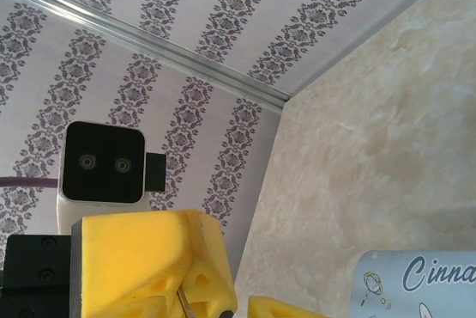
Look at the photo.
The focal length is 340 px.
From fingertips to the small key at 189,313, what's the distance? [cm]
0.9 cm
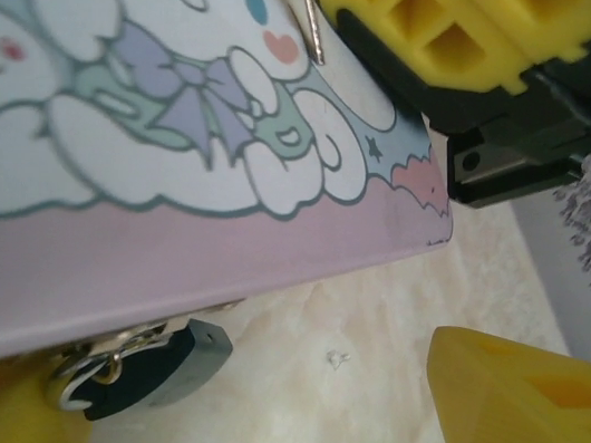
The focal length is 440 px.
From fingertips to the pastel tin at 137,260, what's the distance?
(1) 9.7 cm
(2) 6.1 cm
(3) 2.4 cm
(4) 3.9 cm
(2) 6.1 cm
